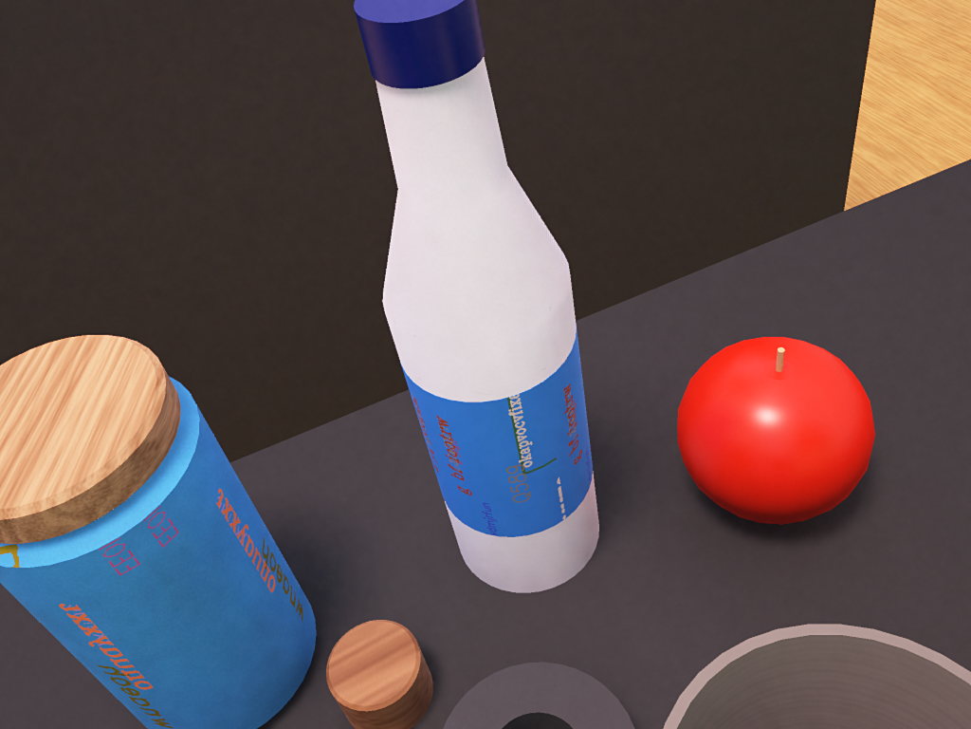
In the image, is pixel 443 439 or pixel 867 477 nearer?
pixel 443 439

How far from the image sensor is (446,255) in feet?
0.83

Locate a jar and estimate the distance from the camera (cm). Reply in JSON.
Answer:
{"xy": [143, 540], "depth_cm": 25.5}

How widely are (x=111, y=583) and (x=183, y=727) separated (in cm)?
9.1

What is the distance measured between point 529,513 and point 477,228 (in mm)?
119

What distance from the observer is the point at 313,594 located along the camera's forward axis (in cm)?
37.8

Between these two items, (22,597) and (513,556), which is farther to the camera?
(513,556)

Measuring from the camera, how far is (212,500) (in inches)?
10.89

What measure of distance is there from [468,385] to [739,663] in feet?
0.36

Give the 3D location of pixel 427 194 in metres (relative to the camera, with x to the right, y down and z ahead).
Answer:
(-0.016, -0.046, 0.245)

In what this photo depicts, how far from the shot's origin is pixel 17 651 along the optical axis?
0.38 meters

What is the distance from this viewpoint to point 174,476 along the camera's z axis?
25.9 cm

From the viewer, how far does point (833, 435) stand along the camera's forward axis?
12.71 inches

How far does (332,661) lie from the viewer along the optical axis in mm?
326

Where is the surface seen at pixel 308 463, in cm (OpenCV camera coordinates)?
(-8.4, 4.7, 42.9)

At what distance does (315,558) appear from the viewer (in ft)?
1.28

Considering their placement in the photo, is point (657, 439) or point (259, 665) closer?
point (259, 665)

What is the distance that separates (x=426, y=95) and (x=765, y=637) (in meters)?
0.16
